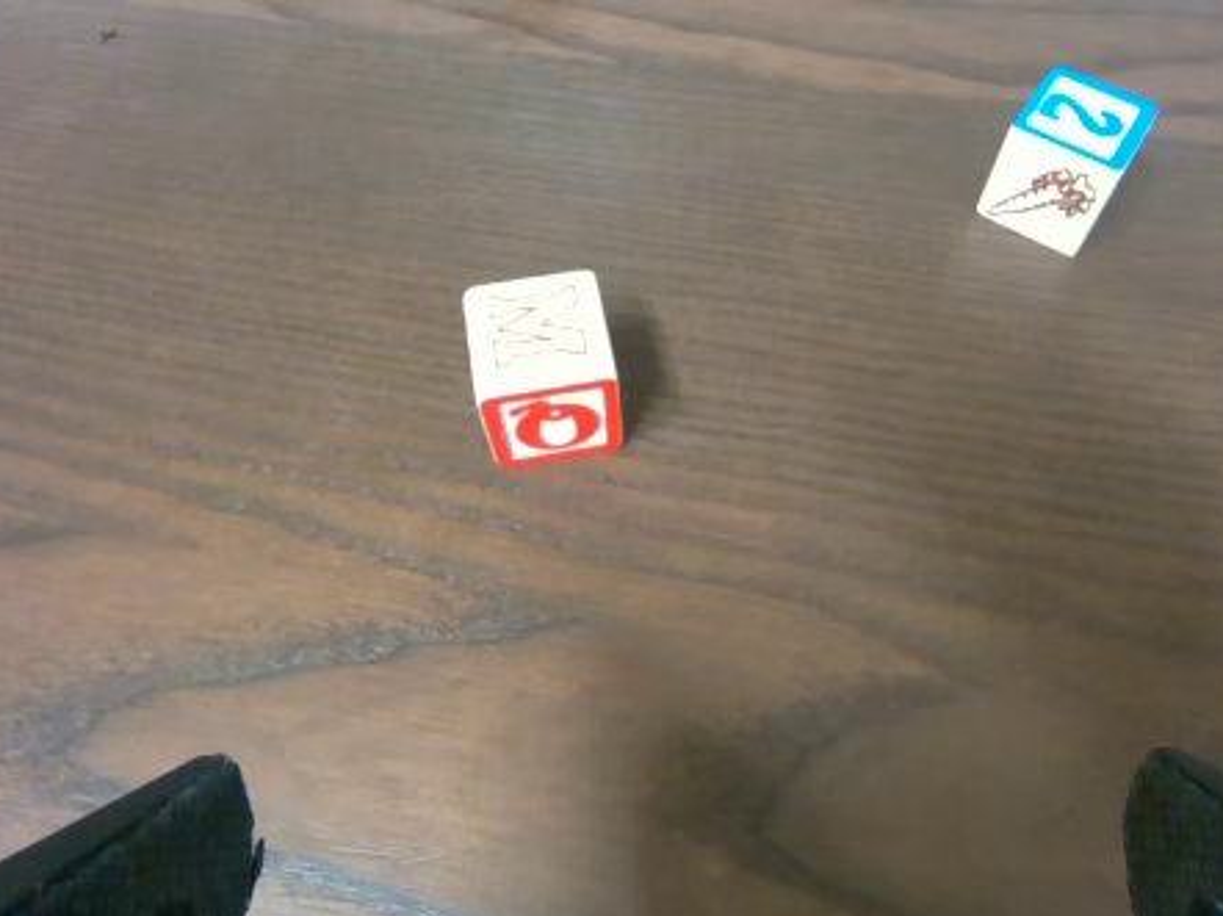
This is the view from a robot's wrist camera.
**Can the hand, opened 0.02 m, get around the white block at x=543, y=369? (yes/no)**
No.

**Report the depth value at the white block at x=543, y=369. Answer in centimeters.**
Approximately 18.8 cm.

